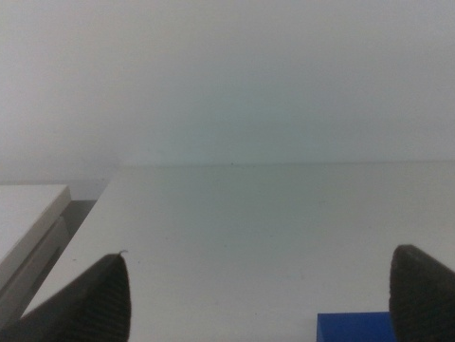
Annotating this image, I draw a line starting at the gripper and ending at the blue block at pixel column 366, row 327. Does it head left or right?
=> Right
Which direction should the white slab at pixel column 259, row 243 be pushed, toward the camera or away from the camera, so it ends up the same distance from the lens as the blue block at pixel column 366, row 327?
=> Toward the camera
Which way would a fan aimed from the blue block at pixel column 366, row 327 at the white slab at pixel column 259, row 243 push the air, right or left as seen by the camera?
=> Left
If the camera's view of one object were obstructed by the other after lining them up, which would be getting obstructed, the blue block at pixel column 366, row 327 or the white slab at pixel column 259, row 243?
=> The white slab
